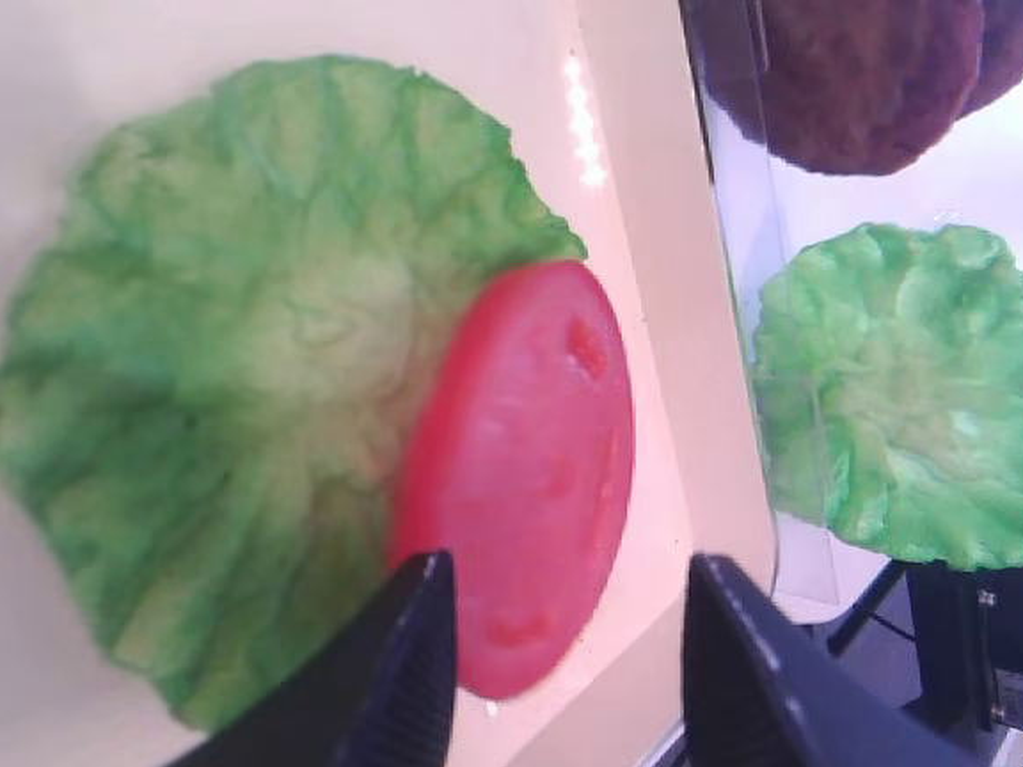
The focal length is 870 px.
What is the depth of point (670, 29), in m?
0.20
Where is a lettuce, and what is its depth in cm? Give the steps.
Position in the image: (229, 355)
Edges: (82, 610), (422, 73)
Apparent size = sqrt((422 - 82)^2 + (610 - 73)^2) = 636 px
Actual size ≈ 10.3 cm
Distance from the camera = focal length * actual size / apparent size = 870 * 10.3 / 636 = 14.1 cm
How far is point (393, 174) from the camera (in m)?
0.16
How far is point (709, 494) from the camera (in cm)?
26.1
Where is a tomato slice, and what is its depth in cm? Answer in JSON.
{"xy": [521, 469], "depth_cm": 15.7}
